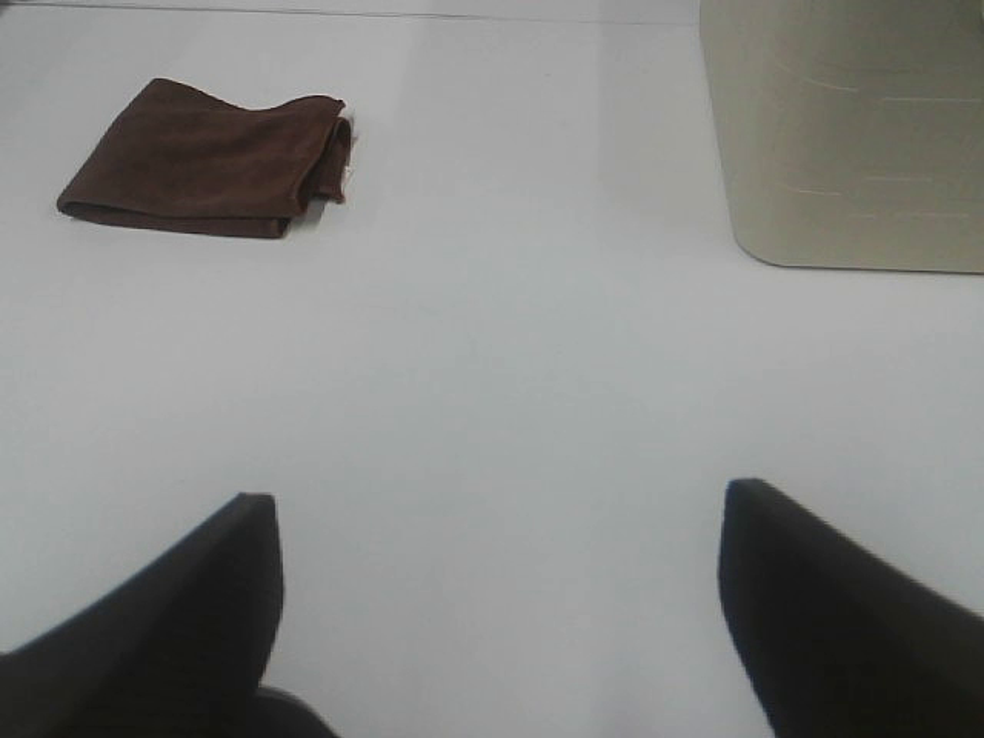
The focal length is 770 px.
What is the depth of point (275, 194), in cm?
51.6
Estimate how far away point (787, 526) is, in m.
0.100
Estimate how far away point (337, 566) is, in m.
0.363
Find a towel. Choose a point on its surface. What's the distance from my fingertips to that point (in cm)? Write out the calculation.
Where the fingertips would meet: at (493, 542), depth ≈ 12.0 cm
Towel: at (208, 157), depth ≈ 54.2 cm
Forward = object depth − fingertip depth = 54.2 − 12.0 = 42.2 cm
Right of the fingertips ≈ -19.9 cm
Down from the fingertips ≈ -16.1 cm
Total distance = √(forward² + right² + down²) = √(42.2² + (-19.9)² + (-16.1)²) = 49.4 cm
